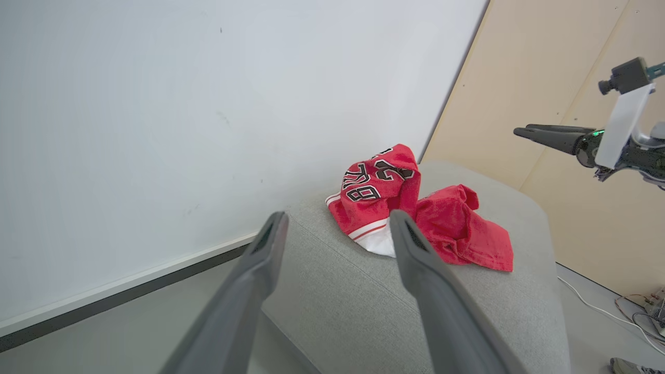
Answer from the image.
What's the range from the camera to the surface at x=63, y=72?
12.8 inches
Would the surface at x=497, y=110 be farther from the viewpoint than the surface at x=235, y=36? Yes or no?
yes
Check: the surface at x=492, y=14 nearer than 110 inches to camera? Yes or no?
yes
